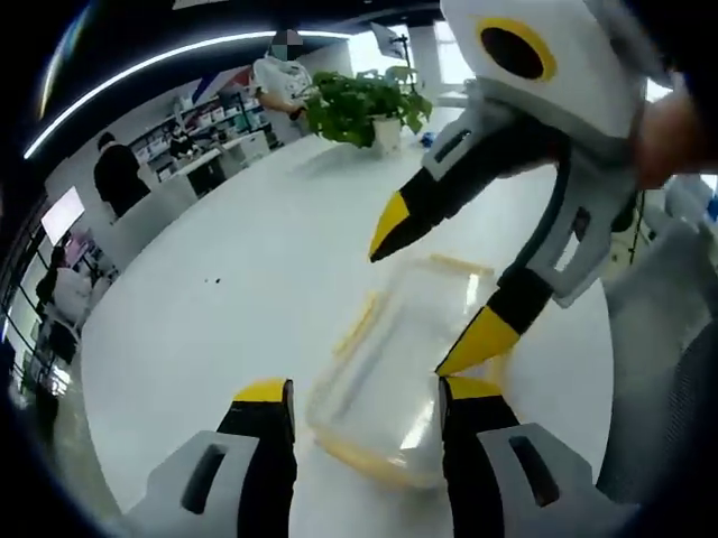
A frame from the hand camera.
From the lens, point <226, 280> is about 13.9 inches away.
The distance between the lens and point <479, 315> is 3.6 inches.
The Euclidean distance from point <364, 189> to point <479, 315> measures 17.6 inches.
